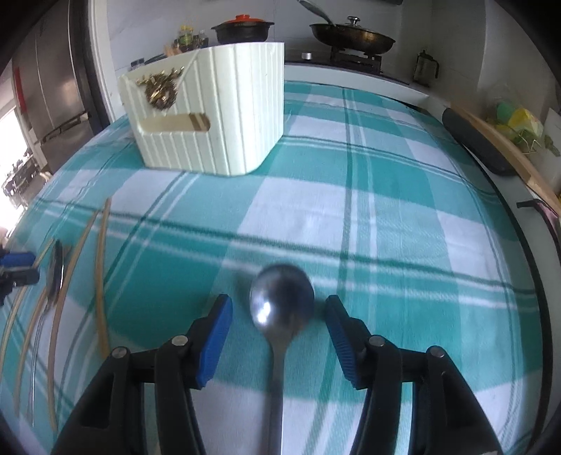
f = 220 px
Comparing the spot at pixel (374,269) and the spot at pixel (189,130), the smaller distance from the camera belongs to the spot at pixel (374,269).
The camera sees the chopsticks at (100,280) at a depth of 12.7 centimeters.
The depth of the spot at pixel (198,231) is 15.7 centimeters.
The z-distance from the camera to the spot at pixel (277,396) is 9.0 centimeters.
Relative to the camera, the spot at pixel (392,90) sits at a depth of 40.7 centimeters.
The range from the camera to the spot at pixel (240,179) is 19.6 centimeters.
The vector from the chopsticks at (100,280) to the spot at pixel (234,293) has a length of 11.4 centimeters.
